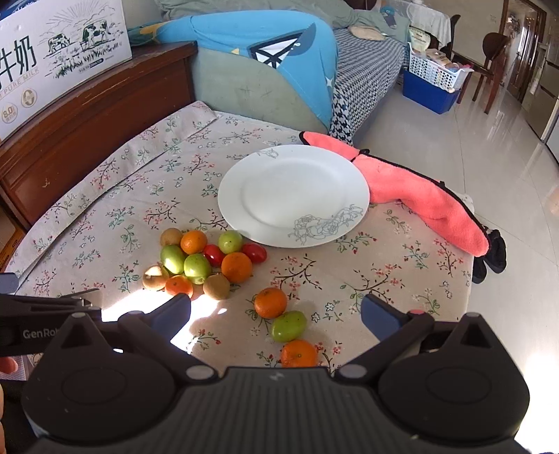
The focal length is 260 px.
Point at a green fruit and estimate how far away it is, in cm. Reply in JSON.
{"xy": [289, 326], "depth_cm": 22.4}
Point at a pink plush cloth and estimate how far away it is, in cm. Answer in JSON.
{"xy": [423, 195], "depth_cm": 31.4}
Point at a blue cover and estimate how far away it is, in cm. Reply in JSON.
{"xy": [265, 59], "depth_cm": 40.2}
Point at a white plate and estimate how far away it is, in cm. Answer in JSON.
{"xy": [293, 195], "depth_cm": 35.6}
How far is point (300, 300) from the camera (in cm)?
26.6
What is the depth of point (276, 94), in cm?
45.4
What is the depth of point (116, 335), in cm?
7.4
